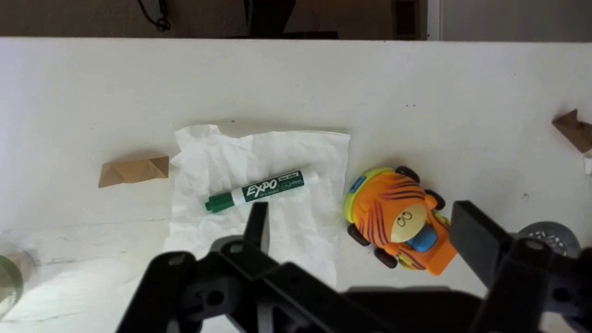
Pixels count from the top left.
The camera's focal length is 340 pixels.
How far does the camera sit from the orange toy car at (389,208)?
Estimated at 13.0 inches.
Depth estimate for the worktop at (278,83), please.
Approximately 14.0 inches.
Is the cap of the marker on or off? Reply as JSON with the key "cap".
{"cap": "on"}
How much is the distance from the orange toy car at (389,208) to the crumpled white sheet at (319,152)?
They're about 3.7 inches apart.
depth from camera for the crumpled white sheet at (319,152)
I'd say 14.4 inches.
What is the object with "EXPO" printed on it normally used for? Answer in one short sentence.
It is used for writing on whiteboards.
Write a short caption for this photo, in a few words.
Marker and toy car on a white table
